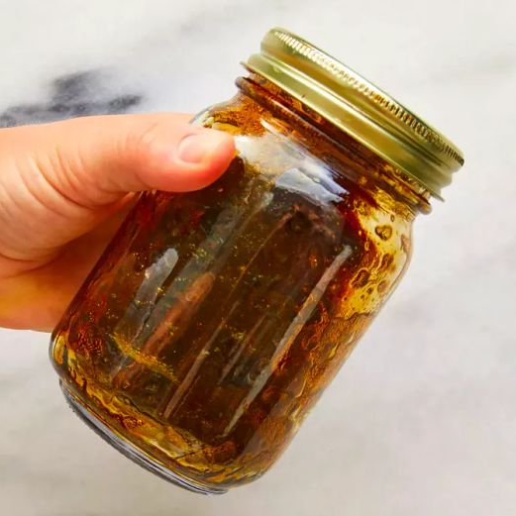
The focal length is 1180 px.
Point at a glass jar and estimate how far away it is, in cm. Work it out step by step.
Location: (253, 274)
Opposite edges: (126, 453), (379, 92)
Apparent size = sqrt((379 - 126)^2 + (453 - 92)^2) = 441 px
Physical size ≈ 13.3 cm
Depth = focal length * physical size / apparent size = 1180 * 13.3 / 441 = 35.6 cm
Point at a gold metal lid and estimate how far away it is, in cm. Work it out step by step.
Location: (357, 109)
Opposite edges: (261, 44), (452, 172)
Apparent size = sqrt((452 - 261)^2 + (172 - 44)^2) = 230 px
Physical size ≈ 6.7 cm
Depth = focal length * physical size / apparent size = 1180 * 6.7 / 230 = 34.4 cm
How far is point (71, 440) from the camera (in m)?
0.473
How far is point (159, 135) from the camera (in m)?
0.352
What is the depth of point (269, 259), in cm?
34.8
